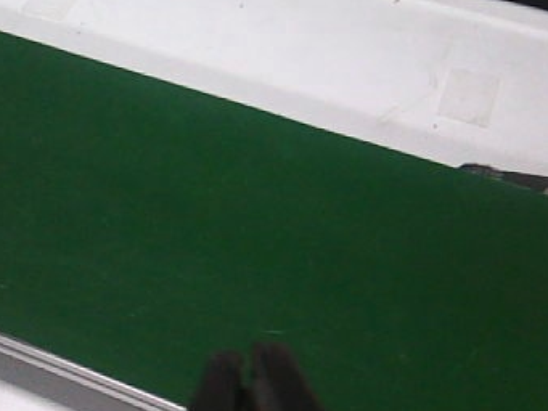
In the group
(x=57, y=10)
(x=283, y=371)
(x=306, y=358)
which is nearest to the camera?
(x=283, y=371)

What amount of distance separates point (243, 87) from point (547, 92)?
7.10 inches

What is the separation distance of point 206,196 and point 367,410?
0.383 ft

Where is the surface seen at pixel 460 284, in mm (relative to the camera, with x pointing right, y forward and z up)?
(77, 334, -33)

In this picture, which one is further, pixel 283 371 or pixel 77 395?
pixel 77 395

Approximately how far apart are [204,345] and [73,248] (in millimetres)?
74

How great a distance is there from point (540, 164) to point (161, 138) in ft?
0.71

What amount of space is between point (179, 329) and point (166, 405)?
30 millimetres

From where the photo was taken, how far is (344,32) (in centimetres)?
50.5

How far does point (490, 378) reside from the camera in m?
0.31

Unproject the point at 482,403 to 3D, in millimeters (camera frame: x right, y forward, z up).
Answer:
(79, 307, -75)

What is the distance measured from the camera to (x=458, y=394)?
0.31 meters

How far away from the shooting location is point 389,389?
31.0 centimetres

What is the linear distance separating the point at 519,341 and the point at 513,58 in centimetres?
23.0

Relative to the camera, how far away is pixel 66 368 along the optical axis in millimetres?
317

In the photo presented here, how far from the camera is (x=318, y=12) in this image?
514 millimetres

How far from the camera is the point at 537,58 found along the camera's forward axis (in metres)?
0.49

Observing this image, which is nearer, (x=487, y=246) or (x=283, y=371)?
(x=283, y=371)

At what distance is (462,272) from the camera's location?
1.104 feet

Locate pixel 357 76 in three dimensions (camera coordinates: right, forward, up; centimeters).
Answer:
(5.1, 48.5, 7.9)

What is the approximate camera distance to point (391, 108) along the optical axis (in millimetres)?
471

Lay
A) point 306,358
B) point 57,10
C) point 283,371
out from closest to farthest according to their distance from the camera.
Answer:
1. point 283,371
2. point 306,358
3. point 57,10

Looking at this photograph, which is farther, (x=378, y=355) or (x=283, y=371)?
(x=378, y=355)
